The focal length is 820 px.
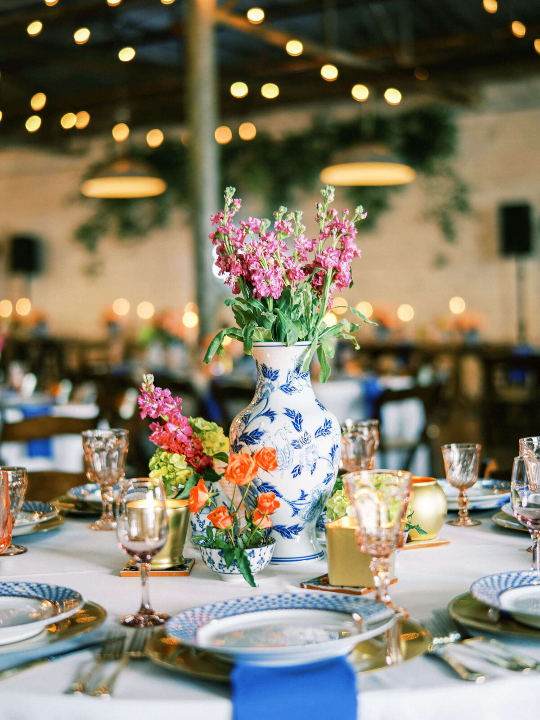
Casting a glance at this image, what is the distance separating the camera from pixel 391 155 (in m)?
5.53

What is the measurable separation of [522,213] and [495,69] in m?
1.46

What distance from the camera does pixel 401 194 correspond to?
903 centimetres

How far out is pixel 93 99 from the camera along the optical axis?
9.24 m

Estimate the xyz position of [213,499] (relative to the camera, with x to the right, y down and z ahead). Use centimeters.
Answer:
(-9, 23, 136)

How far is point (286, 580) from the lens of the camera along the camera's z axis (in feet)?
4.24

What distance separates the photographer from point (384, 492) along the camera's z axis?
1064 millimetres

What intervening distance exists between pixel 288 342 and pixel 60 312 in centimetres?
1056

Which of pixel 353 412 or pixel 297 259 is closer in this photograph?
pixel 297 259

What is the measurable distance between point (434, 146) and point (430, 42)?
1.50m

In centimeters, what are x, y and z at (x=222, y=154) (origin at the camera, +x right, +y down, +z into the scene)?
(-58, -247, 984)

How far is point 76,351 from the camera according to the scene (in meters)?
11.1

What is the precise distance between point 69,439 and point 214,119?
10.7 ft

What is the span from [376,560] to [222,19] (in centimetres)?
539

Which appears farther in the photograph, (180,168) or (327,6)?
(180,168)

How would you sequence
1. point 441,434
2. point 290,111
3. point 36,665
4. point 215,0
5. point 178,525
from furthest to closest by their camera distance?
1. point 290,111
2. point 441,434
3. point 215,0
4. point 178,525
5. point 36,665

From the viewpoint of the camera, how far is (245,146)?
983 cm

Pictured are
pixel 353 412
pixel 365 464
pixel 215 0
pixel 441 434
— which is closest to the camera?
pixel 365 464

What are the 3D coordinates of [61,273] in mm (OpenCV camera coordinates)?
(-2917, -1205, 11461)

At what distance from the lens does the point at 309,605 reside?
105 cm

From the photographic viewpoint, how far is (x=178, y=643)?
980 mm

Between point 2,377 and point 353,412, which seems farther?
point 2,377

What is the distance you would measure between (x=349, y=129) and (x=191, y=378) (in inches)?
207
